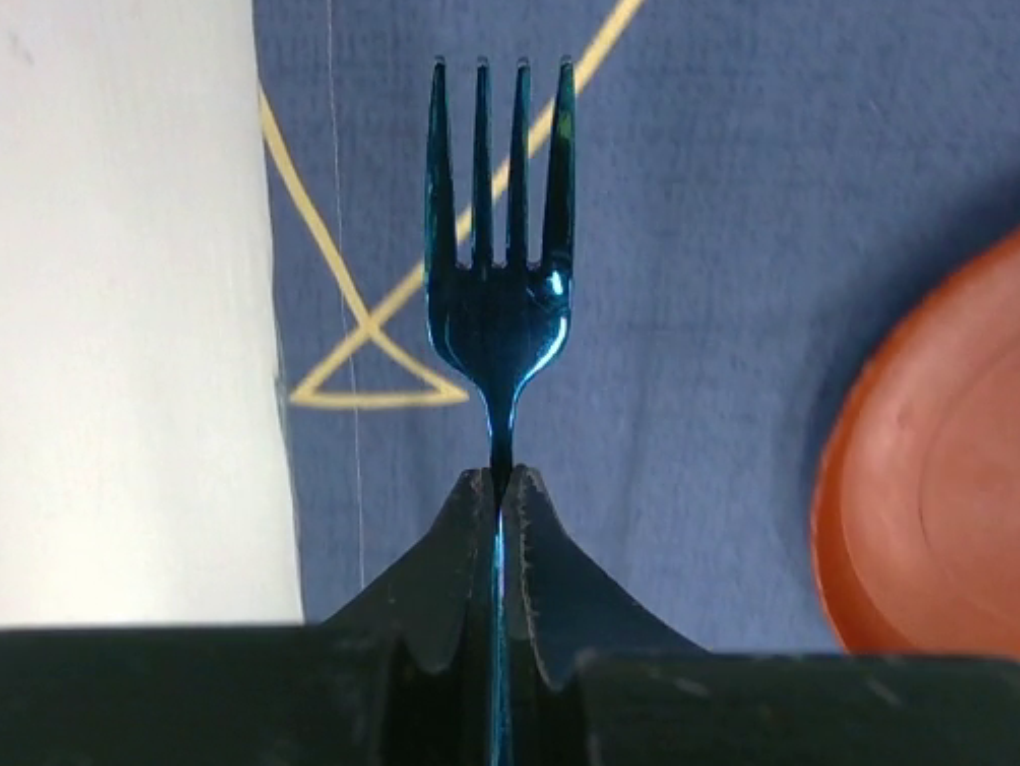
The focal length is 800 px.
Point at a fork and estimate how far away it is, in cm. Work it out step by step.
Pixel: (496, 315)
Endpoints: (425, 282), (571, 282)
Size in pixels = 571 - 425 = 146 px
Real size ≈ 2.4 cm
Distance = focal length × real size / size in pixels = 800 × 2.4 / 146 = 13.2 cm
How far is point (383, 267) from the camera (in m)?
0.207
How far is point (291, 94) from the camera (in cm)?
19.3
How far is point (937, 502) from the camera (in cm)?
21.8
